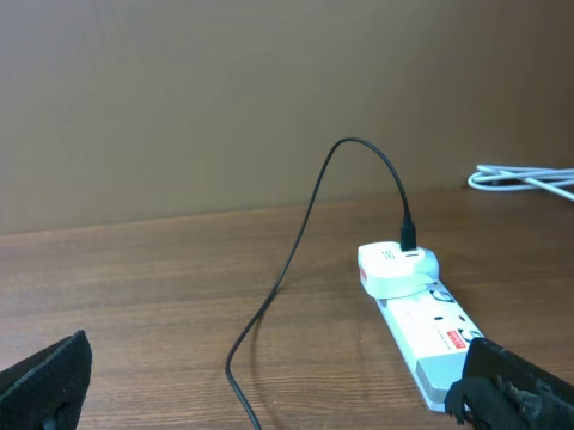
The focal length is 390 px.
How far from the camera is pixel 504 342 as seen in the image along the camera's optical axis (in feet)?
1.075

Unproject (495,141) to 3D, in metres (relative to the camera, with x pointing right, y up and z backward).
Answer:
(0.323, 0.114, -0.605)

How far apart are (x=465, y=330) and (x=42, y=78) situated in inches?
23.96

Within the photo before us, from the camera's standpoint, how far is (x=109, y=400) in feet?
1.019

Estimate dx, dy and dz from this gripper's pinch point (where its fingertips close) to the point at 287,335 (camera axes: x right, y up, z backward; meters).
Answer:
(0.003, -0.077, -0.265)

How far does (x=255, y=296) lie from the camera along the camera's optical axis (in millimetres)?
418

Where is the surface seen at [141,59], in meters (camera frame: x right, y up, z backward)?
(-0.202, 0.217, -0.531)

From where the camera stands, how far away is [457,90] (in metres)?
0.569

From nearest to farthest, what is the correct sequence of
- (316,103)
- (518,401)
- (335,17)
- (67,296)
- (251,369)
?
1. (518,401)
2. (251,369)
3. (67,296)
4. (335,17)
5. (316,103)

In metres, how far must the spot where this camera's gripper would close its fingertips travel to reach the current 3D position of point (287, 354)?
0.259

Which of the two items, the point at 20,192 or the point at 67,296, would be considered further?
the point at 20,192

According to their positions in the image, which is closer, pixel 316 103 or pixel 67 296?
pixel 67 296

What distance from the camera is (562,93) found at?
578 millimetres

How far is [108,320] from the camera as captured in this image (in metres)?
0.403

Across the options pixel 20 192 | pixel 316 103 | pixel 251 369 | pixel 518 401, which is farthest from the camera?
pixel 20 192

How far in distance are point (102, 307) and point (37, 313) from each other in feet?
0.246

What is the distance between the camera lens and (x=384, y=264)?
35.1cm

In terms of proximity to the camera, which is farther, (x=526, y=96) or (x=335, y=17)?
(x=526, y=96)

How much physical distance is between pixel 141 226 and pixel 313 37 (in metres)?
0.383

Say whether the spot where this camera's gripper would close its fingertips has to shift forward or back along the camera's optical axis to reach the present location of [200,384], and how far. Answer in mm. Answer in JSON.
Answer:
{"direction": "forward", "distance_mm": 223}

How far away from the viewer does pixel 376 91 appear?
565 millimetres

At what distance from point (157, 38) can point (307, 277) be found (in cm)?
37.8

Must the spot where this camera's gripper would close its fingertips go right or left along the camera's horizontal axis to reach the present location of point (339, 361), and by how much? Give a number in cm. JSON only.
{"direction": "right", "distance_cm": 4.6}

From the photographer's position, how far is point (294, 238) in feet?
1.722

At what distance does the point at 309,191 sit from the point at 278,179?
0.054 m

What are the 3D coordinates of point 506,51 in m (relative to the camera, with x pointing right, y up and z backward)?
(0.309, 0.230, -0.549)

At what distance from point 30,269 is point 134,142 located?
22.9 cm
